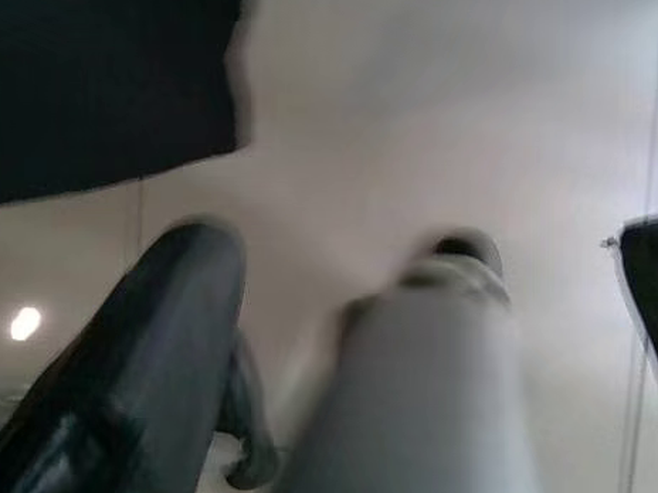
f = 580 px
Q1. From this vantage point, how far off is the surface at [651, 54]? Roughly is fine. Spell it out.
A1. twenty-two inches

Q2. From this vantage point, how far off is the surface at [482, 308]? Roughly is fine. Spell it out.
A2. ten inches

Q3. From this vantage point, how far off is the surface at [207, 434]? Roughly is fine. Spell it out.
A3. three inches

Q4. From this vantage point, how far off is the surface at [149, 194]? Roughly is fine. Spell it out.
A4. twenty-six inches

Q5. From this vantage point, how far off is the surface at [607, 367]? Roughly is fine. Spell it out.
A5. twenty-four inches

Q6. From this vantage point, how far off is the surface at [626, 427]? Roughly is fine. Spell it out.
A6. twenty-four inches

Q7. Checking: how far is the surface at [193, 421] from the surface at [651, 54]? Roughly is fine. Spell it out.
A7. twenty-five inches

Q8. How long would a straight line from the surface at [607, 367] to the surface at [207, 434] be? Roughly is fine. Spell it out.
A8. twenty-four inches

